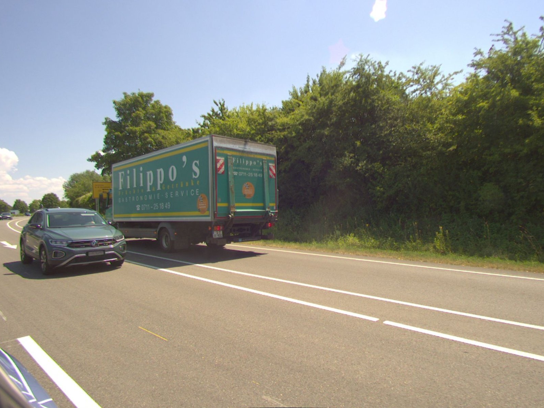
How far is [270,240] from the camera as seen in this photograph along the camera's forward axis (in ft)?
33.6

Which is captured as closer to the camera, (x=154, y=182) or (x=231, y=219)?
(x=231, y=219)

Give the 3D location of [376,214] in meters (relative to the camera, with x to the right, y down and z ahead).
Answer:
(4.58, 0.42, 14.64)

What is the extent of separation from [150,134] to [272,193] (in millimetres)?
24022

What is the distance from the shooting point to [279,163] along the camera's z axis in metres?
9.92

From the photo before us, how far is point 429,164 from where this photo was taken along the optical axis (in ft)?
45.6

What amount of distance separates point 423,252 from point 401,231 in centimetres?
232

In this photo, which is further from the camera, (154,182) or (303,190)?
(154,182)

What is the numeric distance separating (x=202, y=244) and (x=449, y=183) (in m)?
9.40

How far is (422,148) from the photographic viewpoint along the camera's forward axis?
1387 cm

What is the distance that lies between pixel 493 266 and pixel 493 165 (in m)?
5.71

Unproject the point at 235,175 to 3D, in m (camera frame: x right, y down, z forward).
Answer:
(-0.94, -0.73, 8.94)

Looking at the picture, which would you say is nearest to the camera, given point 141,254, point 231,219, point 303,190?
point 231,219

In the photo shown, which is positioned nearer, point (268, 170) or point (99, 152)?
point (268, 170)

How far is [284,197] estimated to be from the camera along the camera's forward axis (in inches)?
394

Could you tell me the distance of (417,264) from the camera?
28.6ft

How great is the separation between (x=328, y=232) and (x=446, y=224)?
4.61 meters

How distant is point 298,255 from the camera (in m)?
10.9

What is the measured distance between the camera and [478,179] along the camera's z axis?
39.8 ft

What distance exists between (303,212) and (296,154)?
5.79 ft

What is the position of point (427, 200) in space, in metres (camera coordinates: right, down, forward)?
(6.22, -0.13, 13.28)

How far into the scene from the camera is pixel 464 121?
12.6 m

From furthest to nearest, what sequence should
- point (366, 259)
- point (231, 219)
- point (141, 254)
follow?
1. point (141, 254)
2. point (366, 259)
3. point (231, 219)
